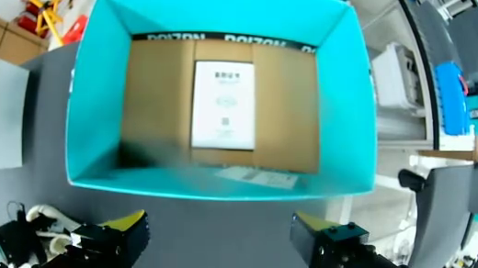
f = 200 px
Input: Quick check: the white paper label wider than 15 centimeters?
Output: no
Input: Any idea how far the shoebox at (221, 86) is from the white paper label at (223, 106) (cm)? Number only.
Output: 3.7
